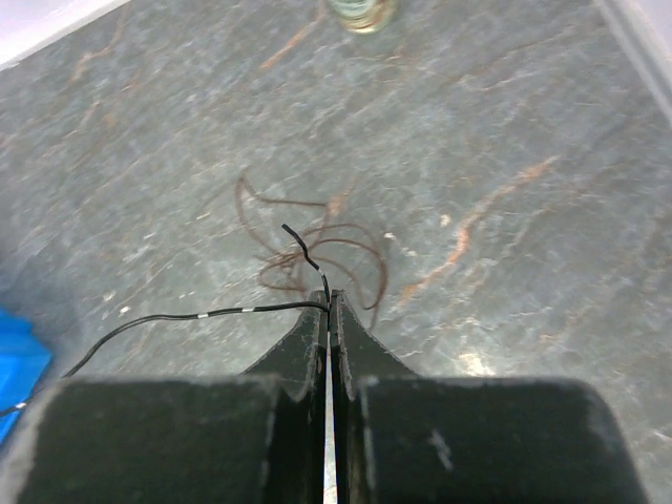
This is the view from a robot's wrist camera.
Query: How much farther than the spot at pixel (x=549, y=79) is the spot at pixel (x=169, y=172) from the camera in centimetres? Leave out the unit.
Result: 7.5
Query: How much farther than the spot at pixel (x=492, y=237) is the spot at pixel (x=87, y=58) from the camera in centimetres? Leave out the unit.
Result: 14.3
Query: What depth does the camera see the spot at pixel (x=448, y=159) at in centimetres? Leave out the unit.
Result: 34.9
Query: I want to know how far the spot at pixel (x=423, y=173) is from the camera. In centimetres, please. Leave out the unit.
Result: 35.2
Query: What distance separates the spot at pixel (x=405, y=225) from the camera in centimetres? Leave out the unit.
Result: 34.7
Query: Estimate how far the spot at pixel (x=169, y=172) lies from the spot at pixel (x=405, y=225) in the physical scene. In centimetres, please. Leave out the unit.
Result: 24.4
